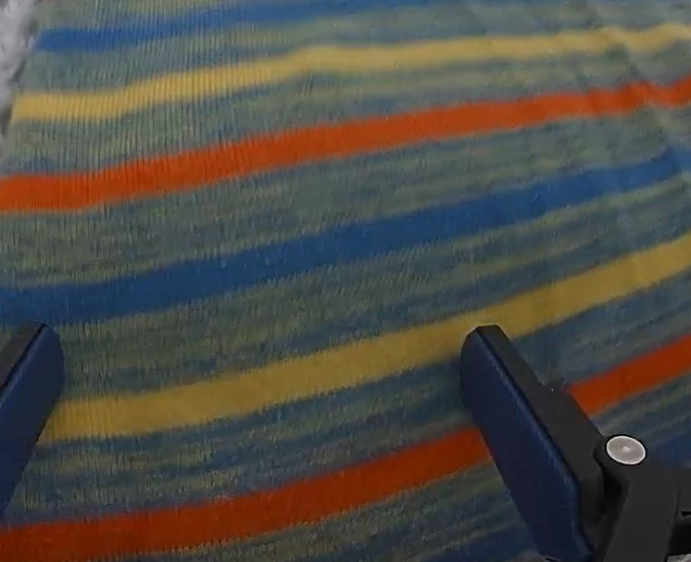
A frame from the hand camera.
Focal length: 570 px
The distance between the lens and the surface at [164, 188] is 12.8cm.
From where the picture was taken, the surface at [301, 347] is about 12.0cm away.
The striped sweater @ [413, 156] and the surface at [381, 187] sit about 1.3cm from each other.
